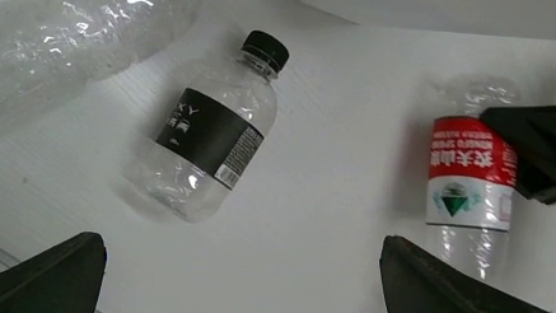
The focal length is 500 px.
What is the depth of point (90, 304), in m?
0.141
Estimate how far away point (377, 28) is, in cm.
41.0
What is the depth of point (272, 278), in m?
0.427
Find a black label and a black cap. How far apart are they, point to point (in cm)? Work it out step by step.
Black label: pixel (204, 130), depth ≈ 31.4 cm
Black cap: pixel (260, 43), depth ≈ 33.5 cm
Gap across the image ≈ 7.0 cm
Depth gap = 33.5 - 31.4 = 2.1 cm
Total distance = sqrt(gap across the image^2 + depth gap^2) = sqrt(7.0^2 + 2.1^2) = 7.3 cm
